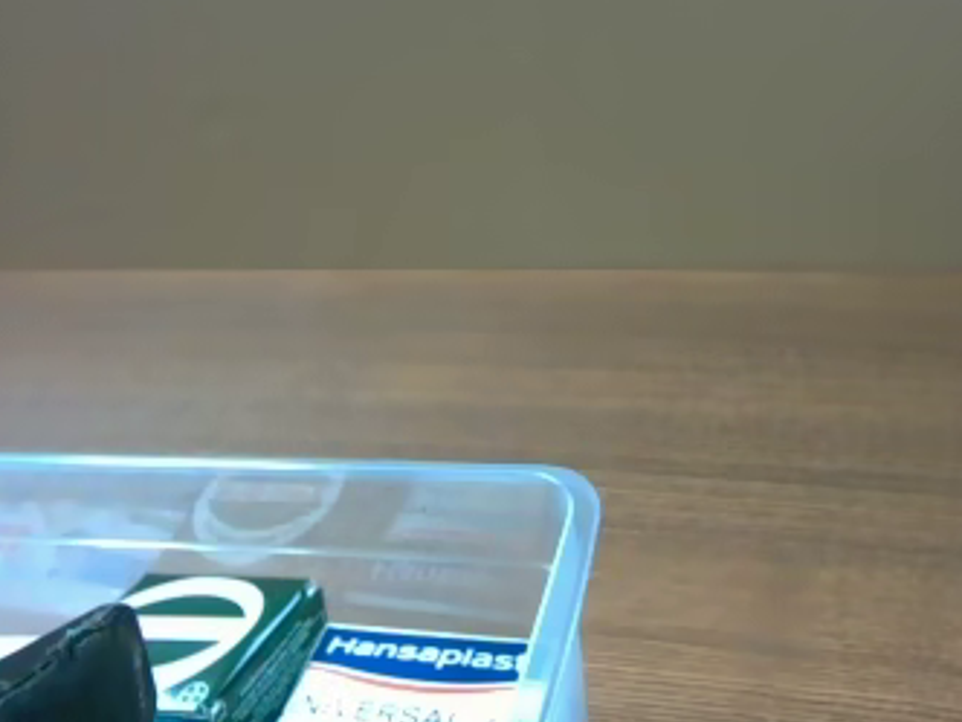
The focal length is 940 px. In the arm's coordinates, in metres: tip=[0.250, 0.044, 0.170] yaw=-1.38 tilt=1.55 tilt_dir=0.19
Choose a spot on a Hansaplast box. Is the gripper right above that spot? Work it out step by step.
Hansaplast box: pixel (404, 679)
Going straight down, the gripper lands: below the image
Error right in the image ≈ -0.078 m
Error up in the image ≈ 0.131 m
Image right, in the arm's axes = (cos(yaw), sin(yaw)) = (cos(-1.38), sin(-1.38)) = (0.190, -0.982)
Image up, in the arm's axes = (-sin(yaw), cos(yaw)) = (0.982, 0.190)
Move = error right × image right + error up × image up = -0.078 × (0.190, -0.982) + 0.131 × (0.982, 0.190) = (0.114, 0.101) m
Goal = tip + move = (0.250, 0.044) + (0.114, 0.101) = (0.364, 0.145) m
Distance to move = √(0.114² + 0.101²) = 0.152 m
Lined up (within 0.02 m)? 0.152 ≥ 0.02, so no
